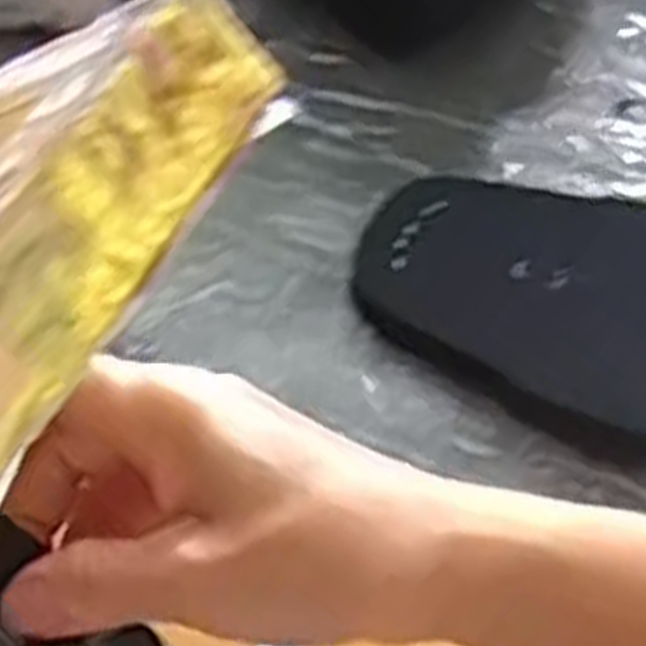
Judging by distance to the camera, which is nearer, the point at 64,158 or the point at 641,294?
the point at 64,158

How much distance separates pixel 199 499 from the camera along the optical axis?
0.335 m

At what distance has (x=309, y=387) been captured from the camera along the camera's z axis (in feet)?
1.784

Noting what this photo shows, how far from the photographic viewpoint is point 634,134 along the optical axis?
601 mm

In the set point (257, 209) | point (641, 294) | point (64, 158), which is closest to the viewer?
point (64, 158)

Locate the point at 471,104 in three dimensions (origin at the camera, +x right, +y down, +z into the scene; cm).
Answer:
(6.8, -10.0, 62.8)

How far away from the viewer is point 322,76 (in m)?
0.643

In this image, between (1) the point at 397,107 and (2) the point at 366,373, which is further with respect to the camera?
(1) the point at 397,107

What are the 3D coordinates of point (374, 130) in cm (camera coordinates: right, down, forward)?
(2.3, -8.6, 61.8)

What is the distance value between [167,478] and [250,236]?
25.7cm

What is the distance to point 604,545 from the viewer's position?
0.330 metres

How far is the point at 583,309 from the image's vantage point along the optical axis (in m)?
0.527

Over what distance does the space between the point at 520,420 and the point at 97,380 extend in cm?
21.8

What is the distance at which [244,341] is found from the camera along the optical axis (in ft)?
1.834

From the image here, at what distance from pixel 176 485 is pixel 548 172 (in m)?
0.308

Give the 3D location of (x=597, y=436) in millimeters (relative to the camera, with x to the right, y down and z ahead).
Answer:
(100, 41, 507)

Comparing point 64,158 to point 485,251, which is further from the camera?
point 485,251

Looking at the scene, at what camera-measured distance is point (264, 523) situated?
0.323m

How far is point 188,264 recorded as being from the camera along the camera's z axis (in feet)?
1.908

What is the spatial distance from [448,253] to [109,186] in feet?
0.974

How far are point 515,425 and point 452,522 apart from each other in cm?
19.4

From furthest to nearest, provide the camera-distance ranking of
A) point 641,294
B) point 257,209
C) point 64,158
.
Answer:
point 257,209
point 641,294
point 64,158

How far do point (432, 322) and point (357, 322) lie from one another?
4.0cm
